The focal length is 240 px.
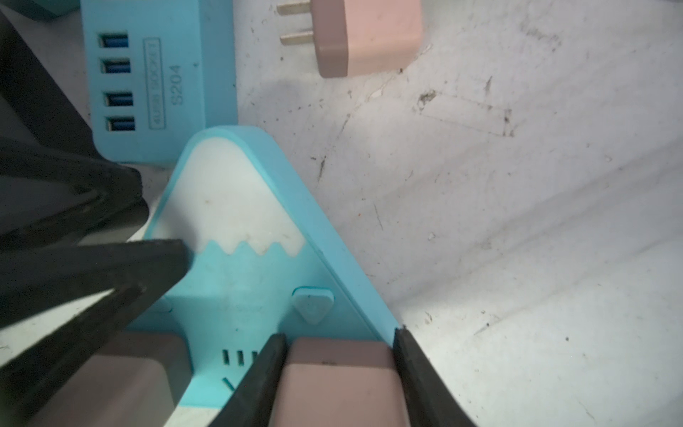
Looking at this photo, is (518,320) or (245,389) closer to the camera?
(245,389)

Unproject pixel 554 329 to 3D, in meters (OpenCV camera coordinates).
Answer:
(0.120, 0.064, 0.133)

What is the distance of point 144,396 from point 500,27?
0.206 m

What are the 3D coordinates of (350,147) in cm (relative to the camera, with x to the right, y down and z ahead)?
(0.7, -2.9, 12.8)

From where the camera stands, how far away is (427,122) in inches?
4.96

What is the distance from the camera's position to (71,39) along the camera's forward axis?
0.421ft

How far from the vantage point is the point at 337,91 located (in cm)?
12.6

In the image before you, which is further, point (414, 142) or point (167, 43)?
point (414, 142)

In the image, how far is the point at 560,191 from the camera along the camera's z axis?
4.99 inches

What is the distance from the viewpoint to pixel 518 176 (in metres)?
0.127

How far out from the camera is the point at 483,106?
12.4 cm

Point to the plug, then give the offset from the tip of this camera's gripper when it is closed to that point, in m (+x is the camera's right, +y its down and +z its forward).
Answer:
(340, 384), offset (0.002, 0.002, -0.019)

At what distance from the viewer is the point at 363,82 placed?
125mm

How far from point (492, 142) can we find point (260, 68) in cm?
12.7

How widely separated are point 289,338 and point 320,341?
0.013 meters

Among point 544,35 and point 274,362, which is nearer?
point 274,362

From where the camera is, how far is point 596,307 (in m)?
0.131

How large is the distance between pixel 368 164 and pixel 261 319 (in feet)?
0.278
